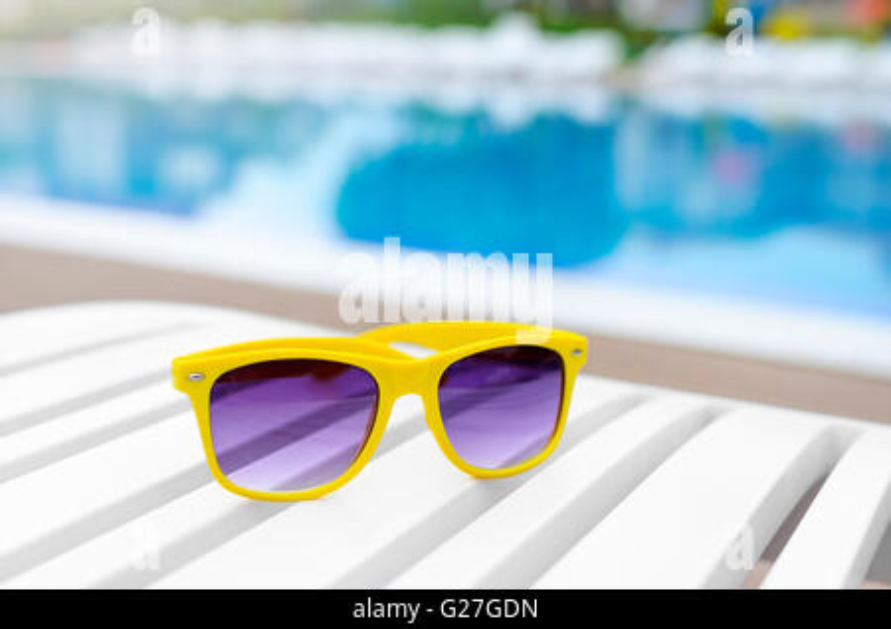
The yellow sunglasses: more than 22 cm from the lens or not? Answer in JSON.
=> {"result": true}
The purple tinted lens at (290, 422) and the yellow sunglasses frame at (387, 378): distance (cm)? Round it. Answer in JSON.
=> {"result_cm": 4}
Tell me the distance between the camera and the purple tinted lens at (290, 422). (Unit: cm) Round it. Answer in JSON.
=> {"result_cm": 52}
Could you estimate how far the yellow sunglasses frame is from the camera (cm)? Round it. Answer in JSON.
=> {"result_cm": 52}
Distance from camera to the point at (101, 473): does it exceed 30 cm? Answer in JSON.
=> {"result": true}
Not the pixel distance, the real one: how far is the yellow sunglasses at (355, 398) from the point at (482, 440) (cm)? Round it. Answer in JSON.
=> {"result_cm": 4}
